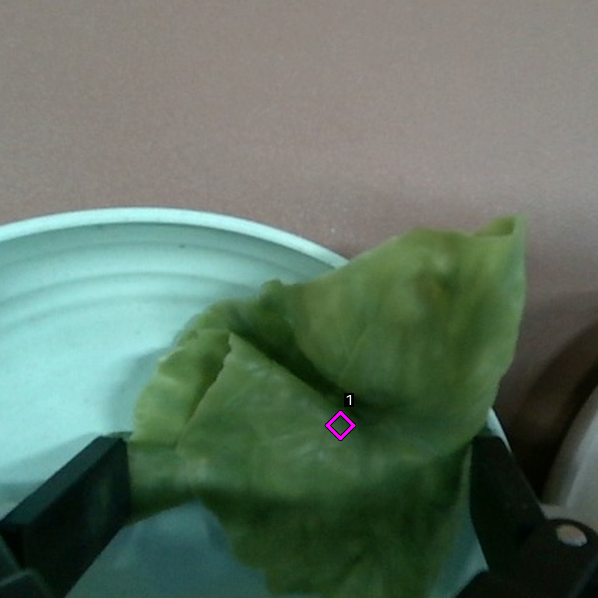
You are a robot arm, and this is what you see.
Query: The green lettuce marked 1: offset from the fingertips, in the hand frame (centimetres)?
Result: 1.1 cm to the right, then 2.1 cm up, then 2.3 cm back
